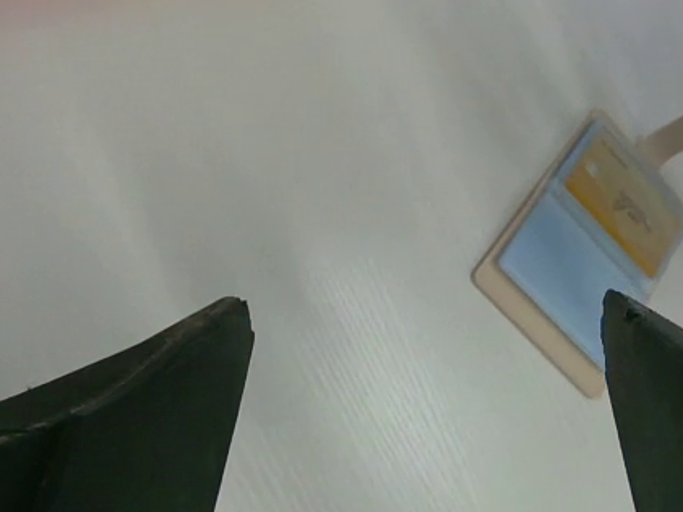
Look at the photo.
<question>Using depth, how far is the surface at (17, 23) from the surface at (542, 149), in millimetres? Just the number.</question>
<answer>278</answer>
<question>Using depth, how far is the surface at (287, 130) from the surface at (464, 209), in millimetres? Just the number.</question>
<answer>105</answer>
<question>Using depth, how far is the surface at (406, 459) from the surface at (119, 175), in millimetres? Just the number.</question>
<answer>184</answer>
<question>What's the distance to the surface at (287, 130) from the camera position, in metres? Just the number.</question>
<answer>0.318</answer>
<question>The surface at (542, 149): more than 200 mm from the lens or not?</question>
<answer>Yes</answer>
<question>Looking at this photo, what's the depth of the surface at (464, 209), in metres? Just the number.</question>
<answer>0.346</answer>
